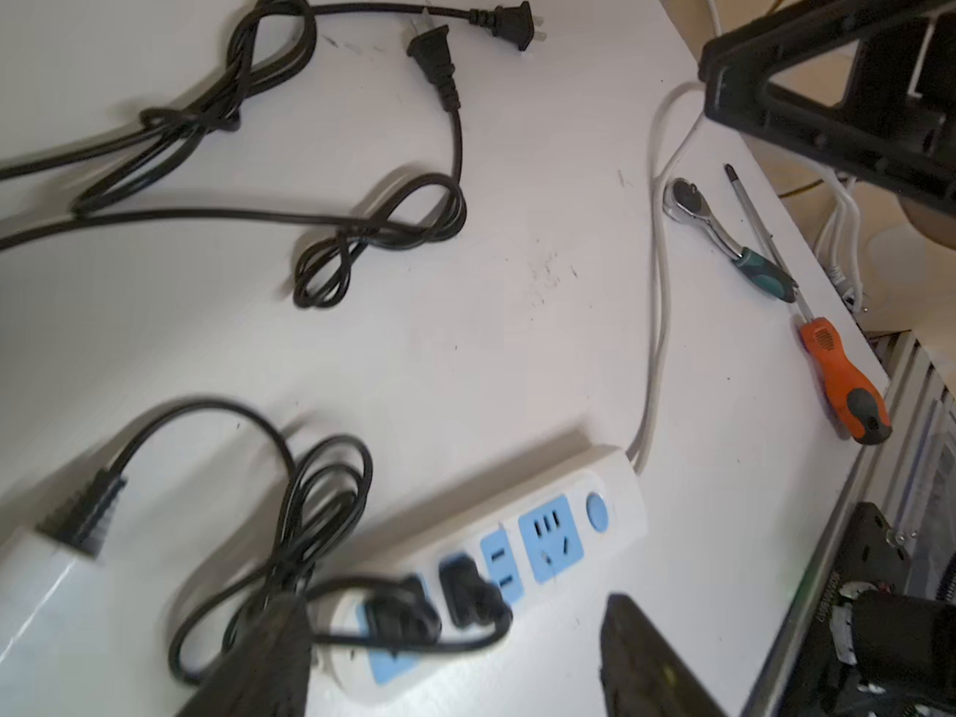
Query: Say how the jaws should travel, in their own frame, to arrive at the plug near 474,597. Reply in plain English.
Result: It's 9 mm right, 111 mm down and 89 mm forward in the gripper's frame.
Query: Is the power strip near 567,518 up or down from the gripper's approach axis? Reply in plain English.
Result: Move down.
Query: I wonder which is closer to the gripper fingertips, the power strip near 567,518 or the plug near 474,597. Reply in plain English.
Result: Go with the plug.
